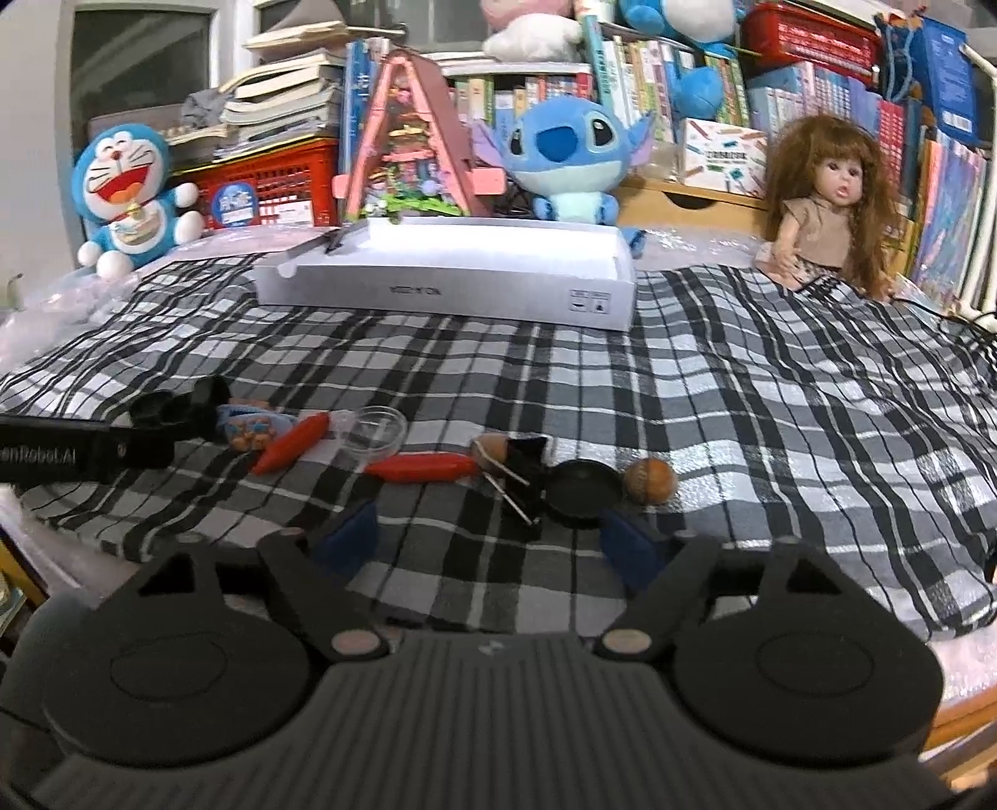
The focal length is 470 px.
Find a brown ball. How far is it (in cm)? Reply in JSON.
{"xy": [650, 481], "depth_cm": 17.2}
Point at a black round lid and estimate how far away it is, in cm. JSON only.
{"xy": [584, 490], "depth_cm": 17.9}
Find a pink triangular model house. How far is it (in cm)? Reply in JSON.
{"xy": [410, 149], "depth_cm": 49.4}
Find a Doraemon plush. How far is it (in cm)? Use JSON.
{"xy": [127, 193], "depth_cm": 48.3}
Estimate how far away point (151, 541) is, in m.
0.134
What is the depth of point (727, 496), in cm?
17.0
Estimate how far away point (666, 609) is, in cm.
6.3
